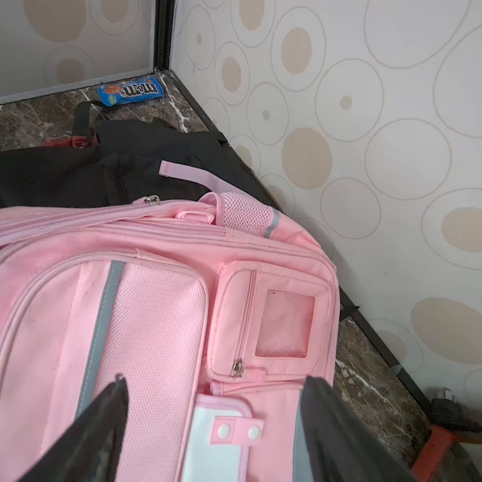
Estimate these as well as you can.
> Figure out whether the metal zipper slider seen at 237,374 lies left or right of the hand.
I'd say right.
> Say whether the pink backpack seen at 186,295 is less than 3 in from the pincer tips.
nope
> Would a 6 in advance of the TCP along its approach vector fall short of the metal zipper slider seen at 237,374?
nope
